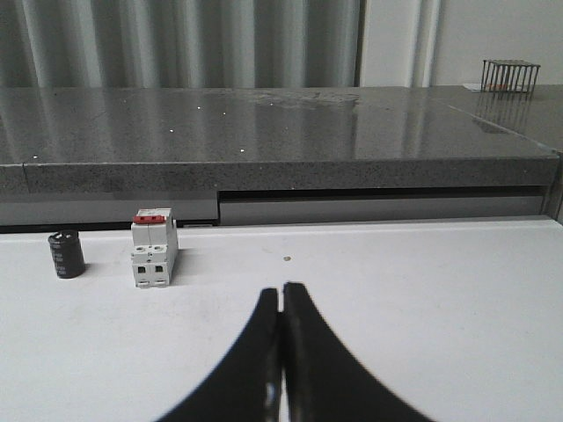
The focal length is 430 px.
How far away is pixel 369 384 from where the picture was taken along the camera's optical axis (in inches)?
2.75

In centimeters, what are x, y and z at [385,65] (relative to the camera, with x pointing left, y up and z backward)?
(-26.5, 33.5, -107.7)

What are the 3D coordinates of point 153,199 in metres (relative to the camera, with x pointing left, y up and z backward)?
(0.163, 0.002, -0.567)

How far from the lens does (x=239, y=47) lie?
1026mm

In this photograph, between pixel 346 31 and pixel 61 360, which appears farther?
pixel 346 31

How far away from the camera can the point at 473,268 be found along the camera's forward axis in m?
0.505

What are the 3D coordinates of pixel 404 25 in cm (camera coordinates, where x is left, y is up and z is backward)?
(-30.0, 41.9, -104.1)

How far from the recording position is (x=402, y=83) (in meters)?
1.099

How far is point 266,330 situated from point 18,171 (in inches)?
21.50

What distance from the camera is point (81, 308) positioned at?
1.413 feet

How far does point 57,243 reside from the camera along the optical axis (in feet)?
1.509

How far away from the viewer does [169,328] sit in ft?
1.325

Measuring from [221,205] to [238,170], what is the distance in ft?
0.200

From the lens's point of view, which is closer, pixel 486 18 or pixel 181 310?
pixel 181 310

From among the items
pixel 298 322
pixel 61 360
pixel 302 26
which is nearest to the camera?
pixel 298 322

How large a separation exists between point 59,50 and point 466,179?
3.057ft

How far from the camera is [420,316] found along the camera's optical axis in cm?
42.4

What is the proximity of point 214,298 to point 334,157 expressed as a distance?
0.244m

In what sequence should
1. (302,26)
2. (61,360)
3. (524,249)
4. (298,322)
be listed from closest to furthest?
1. (298,322)
2. (61,360)
3. (524,249)
4. (302,26)

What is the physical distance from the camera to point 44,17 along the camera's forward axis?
97.7cm

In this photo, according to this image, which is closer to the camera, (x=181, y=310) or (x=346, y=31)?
(x=181, y=310)

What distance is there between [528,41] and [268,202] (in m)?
0.912

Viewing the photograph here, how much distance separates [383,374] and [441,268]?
18.8cm
